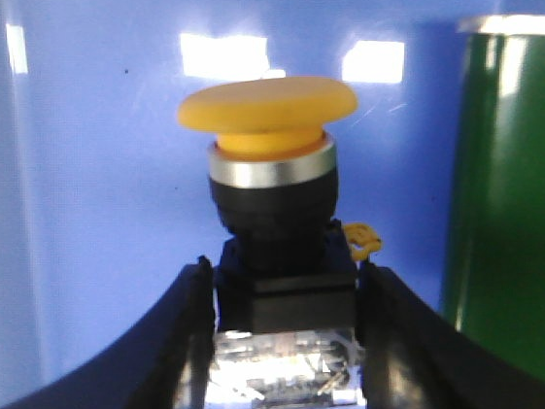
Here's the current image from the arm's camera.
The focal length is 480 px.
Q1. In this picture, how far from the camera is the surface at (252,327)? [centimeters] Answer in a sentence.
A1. The camera is separated from the surface at (252,327) by 11.6 cm.

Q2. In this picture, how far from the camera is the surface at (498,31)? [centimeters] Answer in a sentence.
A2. The camera is separated from the surface at (498,31) by 13.9 cm.

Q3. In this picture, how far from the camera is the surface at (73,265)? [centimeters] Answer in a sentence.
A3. The camera is separated from the surface at (73,265) by 25.0 cm.

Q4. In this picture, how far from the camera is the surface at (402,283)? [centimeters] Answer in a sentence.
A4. The camera is separated from the surface at (402,283) by 10.7 cm.

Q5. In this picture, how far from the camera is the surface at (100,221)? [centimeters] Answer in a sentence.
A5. The camera is separated from the surface at (100,221) by 24.0 cm.

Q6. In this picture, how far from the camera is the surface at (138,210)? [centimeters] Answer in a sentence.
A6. The camera is separated from the surface at (138,210) by 23.7 cm.

